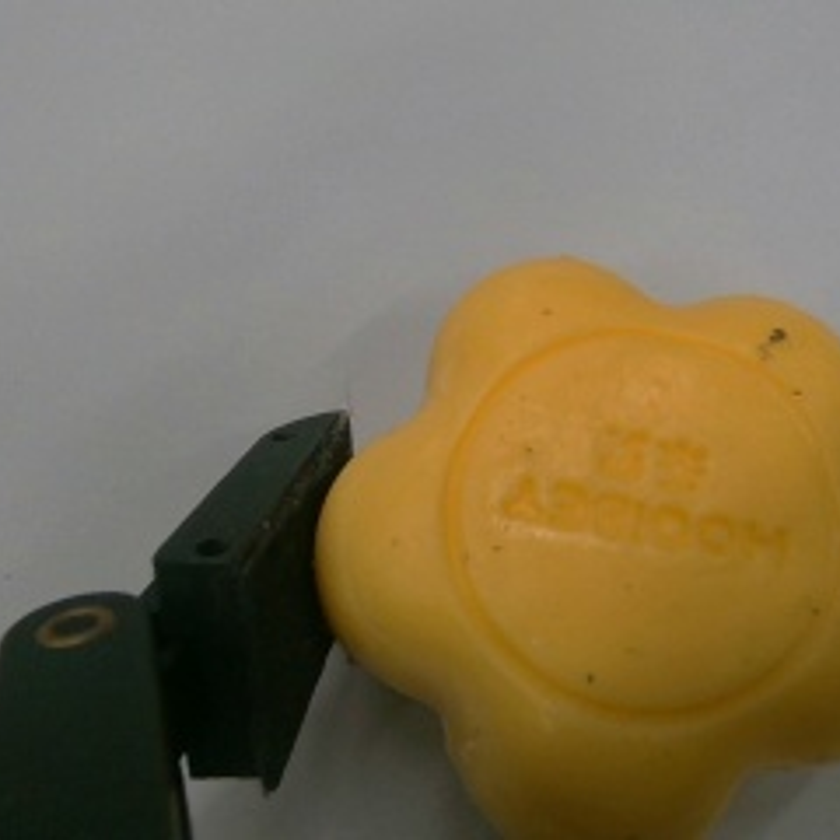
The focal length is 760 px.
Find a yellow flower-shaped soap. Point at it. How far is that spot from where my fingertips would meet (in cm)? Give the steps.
Where the fingertips would meet: at (583, 470), depth ≈ 11.4 cm
Yellow flower-shaped soap: at (617, 572), depth ≈ 6.6 cm
Forward = object depth − fingertip depth = 6.6 − 11.4 = -4.8 cm
Right of the fingertips ≈ -0.1 cm
Down from the fingertips ≈ 0.6 cm
Straight-line distance = √(forward² + right² + down²) = √((-4.8)² + (-0.1)² + 0.6²) = 4.8 cm
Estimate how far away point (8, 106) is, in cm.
12.9
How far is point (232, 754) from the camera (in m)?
0.07
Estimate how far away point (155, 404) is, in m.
0.11
